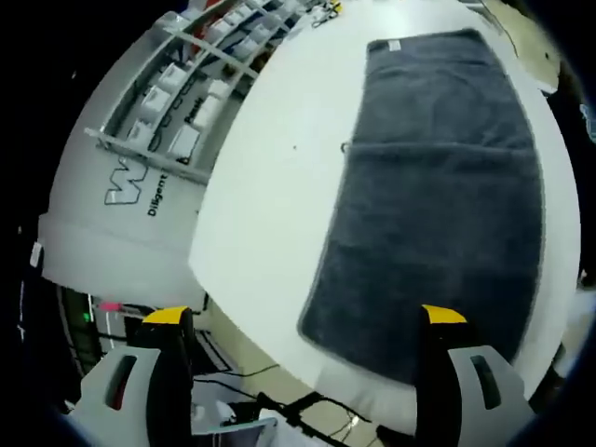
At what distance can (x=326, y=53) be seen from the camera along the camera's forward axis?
1.704ft

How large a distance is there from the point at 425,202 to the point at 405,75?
28.7 cm

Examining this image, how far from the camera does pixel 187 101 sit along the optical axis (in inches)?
78.60

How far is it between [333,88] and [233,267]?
0.561 metres

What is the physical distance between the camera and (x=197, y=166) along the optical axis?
2179 mm

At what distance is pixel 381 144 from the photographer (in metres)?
0.300

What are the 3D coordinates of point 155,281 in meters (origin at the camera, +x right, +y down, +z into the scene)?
(-1.768, 0.710, 1.830)

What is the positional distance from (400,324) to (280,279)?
0.798 ft

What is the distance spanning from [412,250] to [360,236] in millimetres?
84

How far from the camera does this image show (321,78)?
48.2 cm

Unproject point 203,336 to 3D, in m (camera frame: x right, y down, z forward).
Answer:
(-1.161, 1.346, 1.850)

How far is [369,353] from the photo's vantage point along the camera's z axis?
0.743 feet

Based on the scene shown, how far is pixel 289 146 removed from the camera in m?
0.483

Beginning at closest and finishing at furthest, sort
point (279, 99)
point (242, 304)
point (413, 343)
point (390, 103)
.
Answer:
point (413, 343) < point (390, 103) < point (242, 304) < point (279, 99)

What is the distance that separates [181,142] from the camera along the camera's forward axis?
177.8 centimetres

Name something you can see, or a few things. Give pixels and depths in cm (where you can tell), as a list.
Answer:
- floor [271, 374]: 131.6 cm
- white table [270, 196]: 47.8 cm
- dark grey towel [438, 204]: 21.9 cm
- lettered white panel [140, 187]: 175.6 cm
- white label [394, 45]

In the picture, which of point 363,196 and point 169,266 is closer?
point 363,196

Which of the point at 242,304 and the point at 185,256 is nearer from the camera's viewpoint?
the point at 242,304
